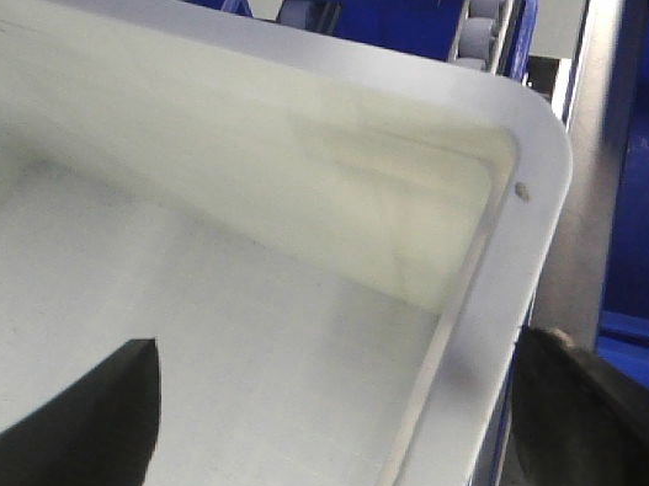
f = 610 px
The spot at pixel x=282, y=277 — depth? 39.9 centimetres
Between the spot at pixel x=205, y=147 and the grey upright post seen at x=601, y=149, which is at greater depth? The grey upright post seen at x=601, y=149
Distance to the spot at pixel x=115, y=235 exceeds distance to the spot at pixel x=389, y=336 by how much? 6.8 centimetres
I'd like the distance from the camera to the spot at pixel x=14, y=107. 36.5 centimetres
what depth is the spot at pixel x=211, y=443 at 36.3 centimetres
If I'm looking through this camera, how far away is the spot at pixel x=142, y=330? 40.5 centimetres
